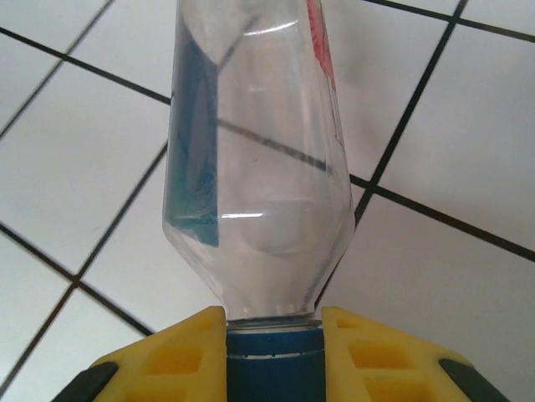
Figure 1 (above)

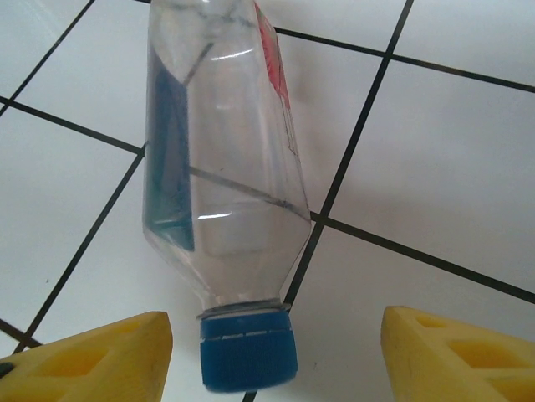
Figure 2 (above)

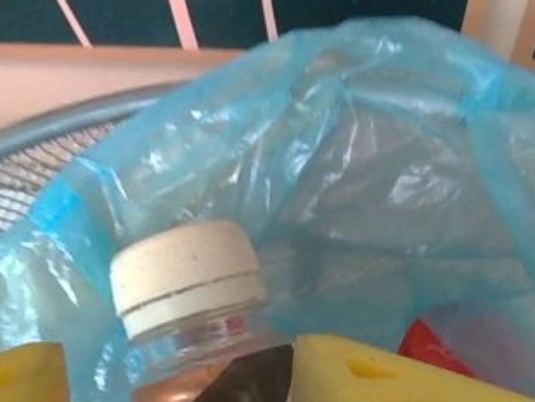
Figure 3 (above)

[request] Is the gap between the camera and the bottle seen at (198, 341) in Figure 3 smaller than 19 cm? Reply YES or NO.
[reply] YES
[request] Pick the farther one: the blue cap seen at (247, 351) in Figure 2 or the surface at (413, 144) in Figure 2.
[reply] The surface at (413, 144) in Figure 2
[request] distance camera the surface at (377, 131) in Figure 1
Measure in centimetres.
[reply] About 15.1 cm
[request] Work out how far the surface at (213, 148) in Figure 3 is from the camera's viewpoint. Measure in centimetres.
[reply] About 15.7 cm
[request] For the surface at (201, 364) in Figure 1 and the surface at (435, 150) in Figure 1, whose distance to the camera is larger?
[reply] The surface at (435, 150) in Figure 1
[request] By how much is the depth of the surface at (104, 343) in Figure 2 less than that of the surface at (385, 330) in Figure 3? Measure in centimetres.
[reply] 9.8 cm
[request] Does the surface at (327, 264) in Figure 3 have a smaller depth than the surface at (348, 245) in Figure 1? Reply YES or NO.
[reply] NO
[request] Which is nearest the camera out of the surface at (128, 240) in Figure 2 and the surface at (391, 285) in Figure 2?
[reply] The surface at (391, 285) in Figure 2
